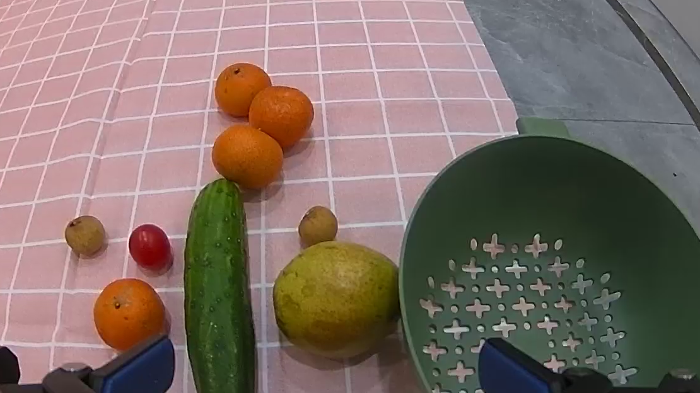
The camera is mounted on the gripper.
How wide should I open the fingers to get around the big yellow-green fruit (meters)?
0.06
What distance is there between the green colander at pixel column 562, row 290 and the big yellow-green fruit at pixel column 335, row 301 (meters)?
0.16
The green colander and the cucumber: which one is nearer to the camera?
cucumber
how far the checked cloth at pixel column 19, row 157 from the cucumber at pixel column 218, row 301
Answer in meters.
0.25
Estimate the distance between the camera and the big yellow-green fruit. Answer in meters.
0.22
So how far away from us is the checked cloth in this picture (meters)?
0.34
